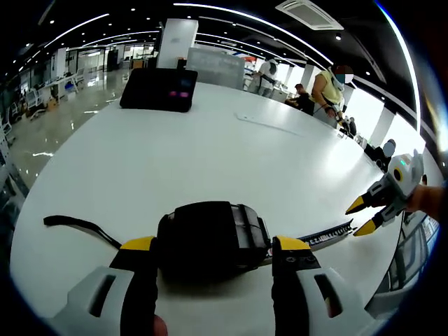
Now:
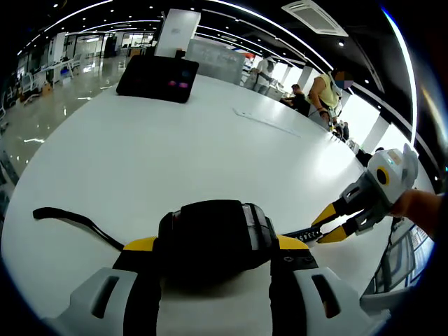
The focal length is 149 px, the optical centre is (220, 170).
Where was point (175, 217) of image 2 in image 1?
[170, 218]
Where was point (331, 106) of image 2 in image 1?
[335, 102]
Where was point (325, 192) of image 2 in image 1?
[335, 191]
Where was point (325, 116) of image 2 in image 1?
[331, 113]
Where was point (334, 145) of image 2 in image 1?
[342, 142]
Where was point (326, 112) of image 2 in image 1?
[331, 108]
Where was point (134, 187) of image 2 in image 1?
[138, 194]
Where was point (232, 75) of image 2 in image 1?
[234, 80]
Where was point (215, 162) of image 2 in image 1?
[217, 167]
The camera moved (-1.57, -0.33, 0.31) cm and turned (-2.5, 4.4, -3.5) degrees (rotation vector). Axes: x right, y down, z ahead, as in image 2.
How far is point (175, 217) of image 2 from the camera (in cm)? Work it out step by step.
Match in image 1: (170, 218)
Lens distortion: too large to triangulate
Depth ≈ 8.6 cm
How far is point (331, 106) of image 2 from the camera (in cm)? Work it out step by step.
Match in image 1: (335, 102)
Lens distortion: too large to triangulate
Depth ≈ 113.4 cm
